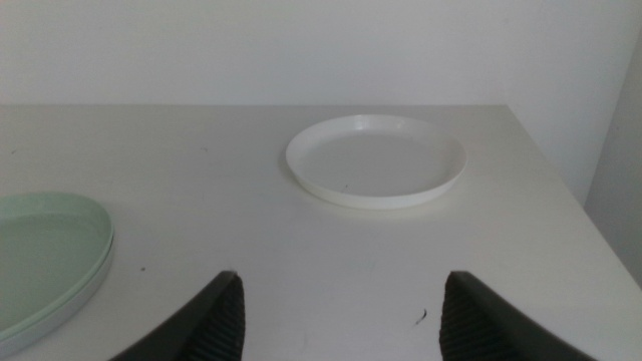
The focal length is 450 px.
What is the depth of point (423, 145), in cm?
51.3
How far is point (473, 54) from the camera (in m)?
0.582
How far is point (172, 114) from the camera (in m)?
0.613
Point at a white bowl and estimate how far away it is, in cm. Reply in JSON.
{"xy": [376, 159], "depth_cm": 49.0}
